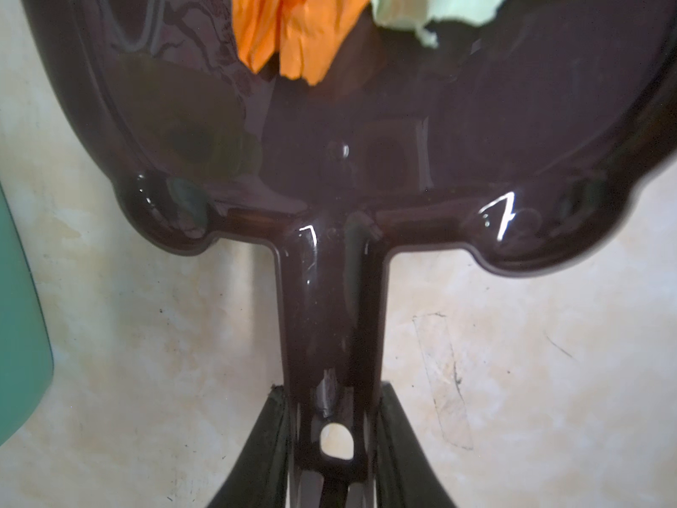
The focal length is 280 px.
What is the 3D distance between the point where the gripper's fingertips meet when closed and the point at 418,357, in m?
0.046

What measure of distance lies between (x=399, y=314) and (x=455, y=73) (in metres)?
0.078

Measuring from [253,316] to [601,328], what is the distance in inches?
5.21

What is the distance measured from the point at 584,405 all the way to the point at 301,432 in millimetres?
115

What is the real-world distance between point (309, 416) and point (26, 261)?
154mm

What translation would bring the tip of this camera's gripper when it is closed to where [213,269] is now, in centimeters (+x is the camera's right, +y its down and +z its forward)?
(-4.8, -4.2, 2.2)

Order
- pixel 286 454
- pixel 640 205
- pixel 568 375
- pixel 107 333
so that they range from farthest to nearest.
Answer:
pixel 107 333 > pixel 568 375 > pixel 640 205 > pixel 286 454

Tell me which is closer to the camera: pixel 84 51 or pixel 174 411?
pixel 84 51

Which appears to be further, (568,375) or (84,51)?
(568,375)

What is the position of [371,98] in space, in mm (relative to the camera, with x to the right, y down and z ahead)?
(9, -40, 77)

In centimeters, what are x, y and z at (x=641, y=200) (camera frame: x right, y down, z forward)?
(9.2, -1.5, 9.1)

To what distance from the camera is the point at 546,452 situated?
0.130m

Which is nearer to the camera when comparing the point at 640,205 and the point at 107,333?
the point at 640,205

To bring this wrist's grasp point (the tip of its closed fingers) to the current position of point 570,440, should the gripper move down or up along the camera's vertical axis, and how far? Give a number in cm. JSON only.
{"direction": "down", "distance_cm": 2.5}

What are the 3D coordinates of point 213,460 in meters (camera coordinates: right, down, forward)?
(-0.072, 0.110, 0.163)

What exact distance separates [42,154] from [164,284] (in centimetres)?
6.8

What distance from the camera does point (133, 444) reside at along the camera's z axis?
167 millimetres

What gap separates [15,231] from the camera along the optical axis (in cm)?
12.2

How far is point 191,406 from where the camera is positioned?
14.9 centimetres

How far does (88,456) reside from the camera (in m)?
0.178

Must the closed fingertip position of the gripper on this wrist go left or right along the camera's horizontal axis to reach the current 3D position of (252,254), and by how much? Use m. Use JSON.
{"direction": "left", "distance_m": 0.029}

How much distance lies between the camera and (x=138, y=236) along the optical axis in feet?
0.383

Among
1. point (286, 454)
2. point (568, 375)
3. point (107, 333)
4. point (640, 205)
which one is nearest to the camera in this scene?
point (286, 454)

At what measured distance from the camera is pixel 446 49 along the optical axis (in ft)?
0.239

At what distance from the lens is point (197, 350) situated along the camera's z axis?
0.135m

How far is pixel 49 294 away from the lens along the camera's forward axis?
13.4 centimetres

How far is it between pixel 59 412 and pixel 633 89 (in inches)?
11.37
